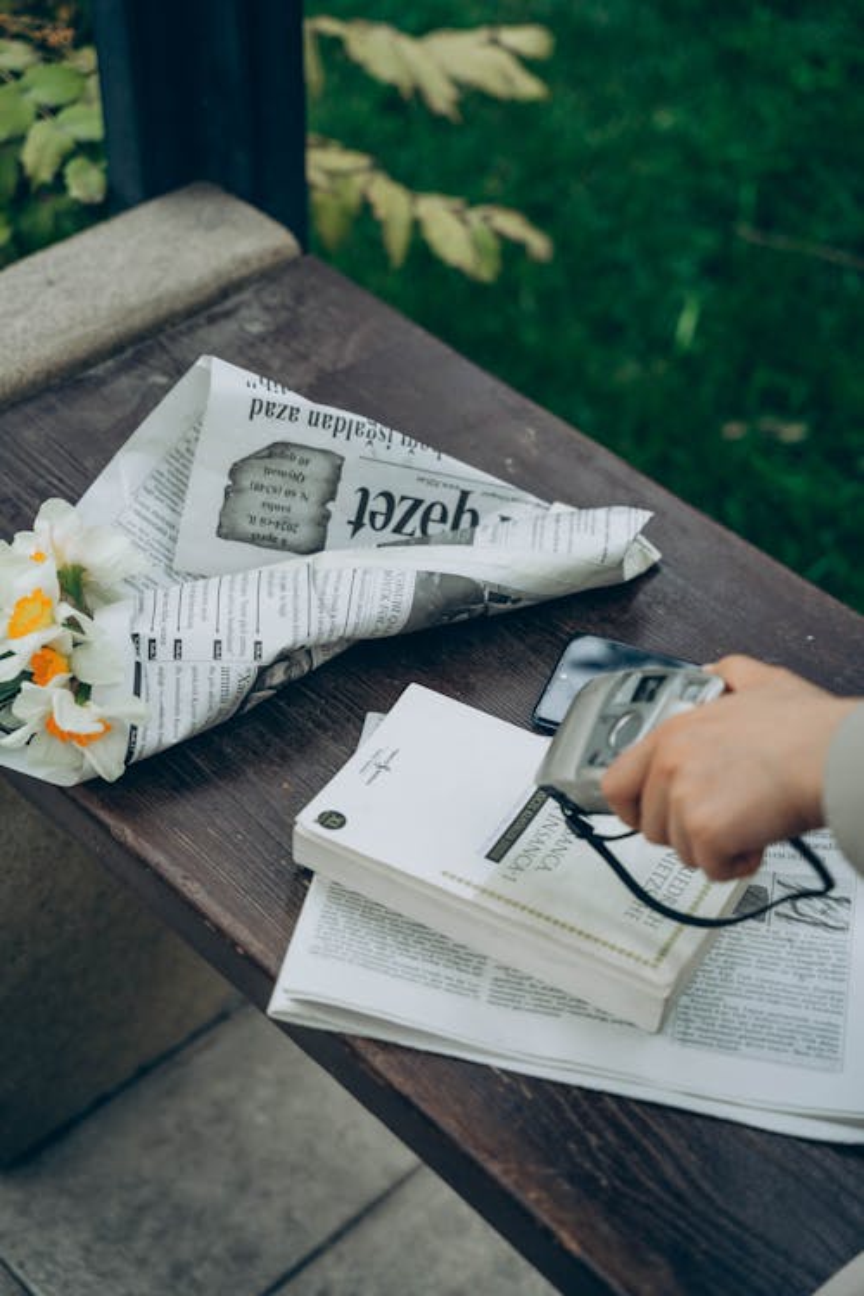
| depth of the black camera strap at (659, 906) | 1.19 m |
| the white daffodil at (82, 552) camera distance | 1.34 m |
| deeper of the spot at (750, 811) and the open newspaper page at (313, 543) | The open newspaper page at (313, 543) |
| the spot at (132, 638) depth (from camera) | 1.33 m |
| the black camera strap at (659, 906) distance from the white daffodil at (82, 552) | 0.41 m |
| sensor-to-spot at (272, 541) distance | 1.41 m |
| camera-to-spot at (790, 650) distance | 1.40 m |
